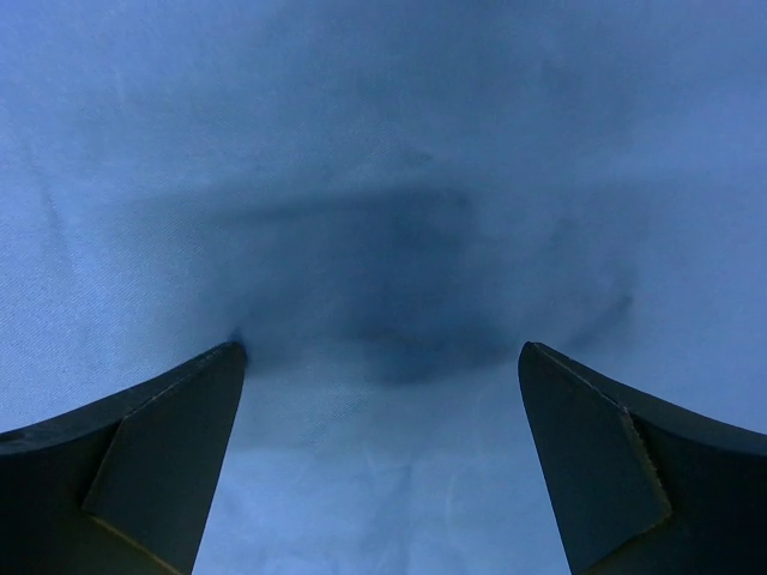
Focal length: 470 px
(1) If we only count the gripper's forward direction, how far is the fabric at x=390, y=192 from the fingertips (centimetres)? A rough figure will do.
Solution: 2 centimetres.
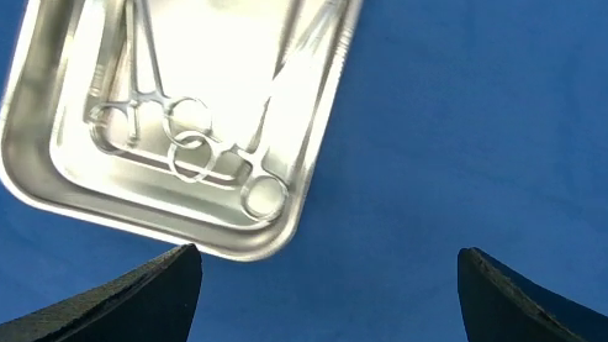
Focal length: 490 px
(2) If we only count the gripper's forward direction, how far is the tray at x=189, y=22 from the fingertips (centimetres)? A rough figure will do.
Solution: 18 centimetres.
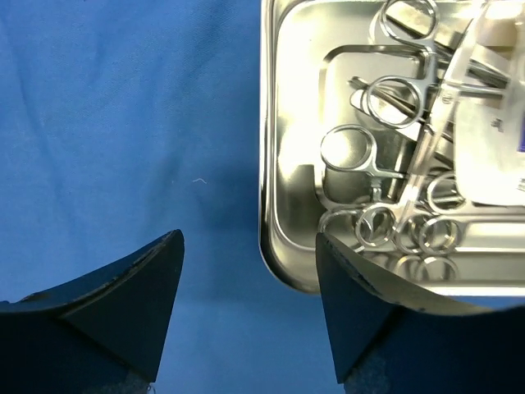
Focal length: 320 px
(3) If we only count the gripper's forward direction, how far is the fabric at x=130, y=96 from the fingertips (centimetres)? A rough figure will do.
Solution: 8 centimetres.
